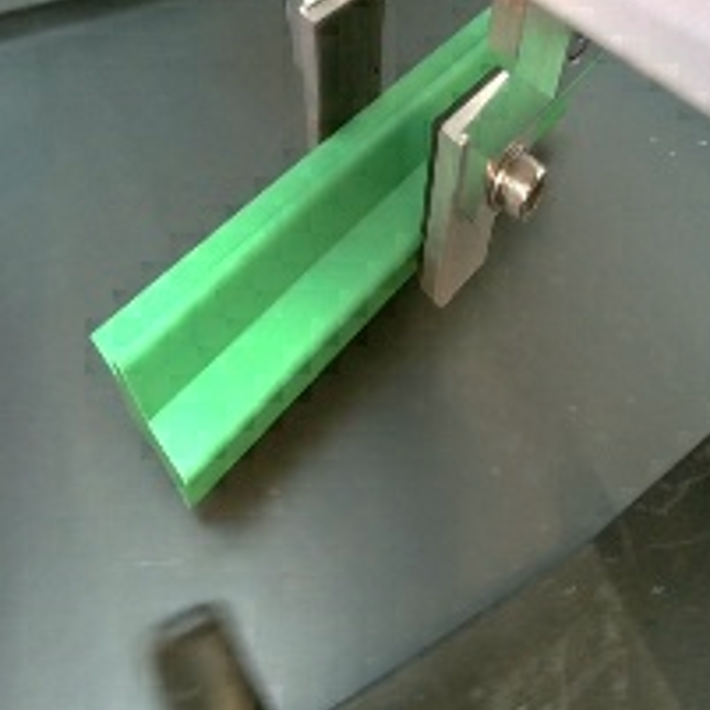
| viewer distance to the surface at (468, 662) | 11.0 centimetres |
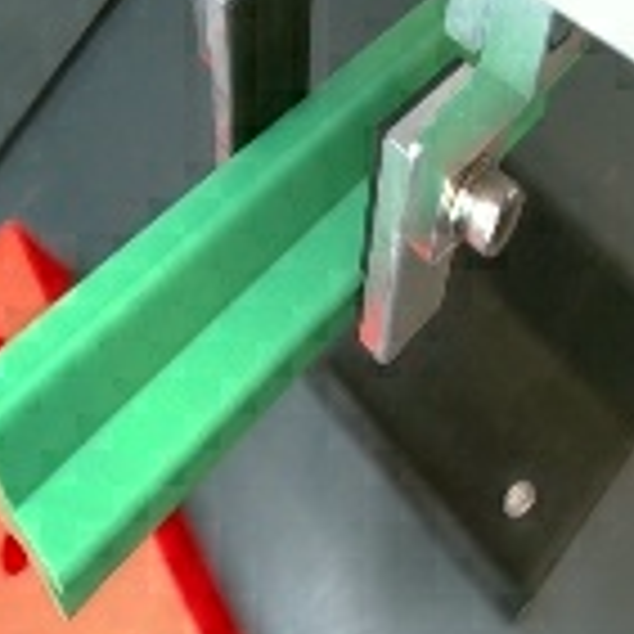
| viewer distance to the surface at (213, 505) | 32.8 centimetres |
